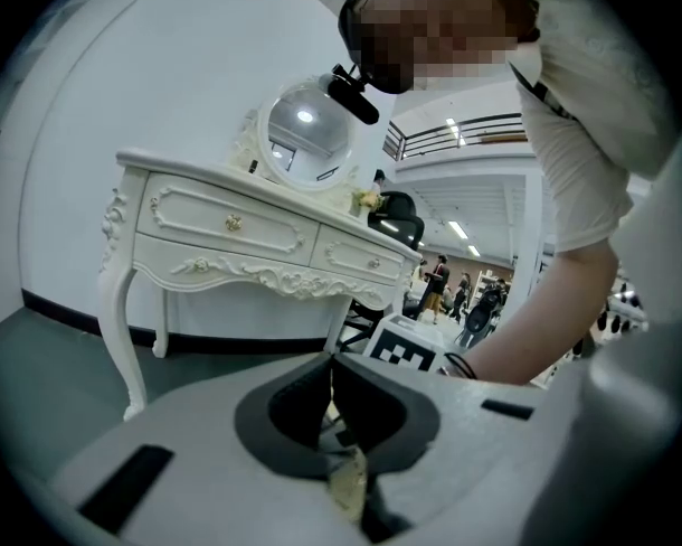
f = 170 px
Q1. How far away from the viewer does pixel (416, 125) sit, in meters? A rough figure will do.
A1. 2.70m

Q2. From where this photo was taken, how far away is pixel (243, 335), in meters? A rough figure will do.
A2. 0.79m

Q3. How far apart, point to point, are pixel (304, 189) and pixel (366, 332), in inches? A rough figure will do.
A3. 43in

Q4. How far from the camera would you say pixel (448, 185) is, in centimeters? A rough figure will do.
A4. 245cm

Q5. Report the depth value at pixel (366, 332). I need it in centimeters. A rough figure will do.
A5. 130cm

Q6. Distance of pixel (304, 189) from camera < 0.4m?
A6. Nope

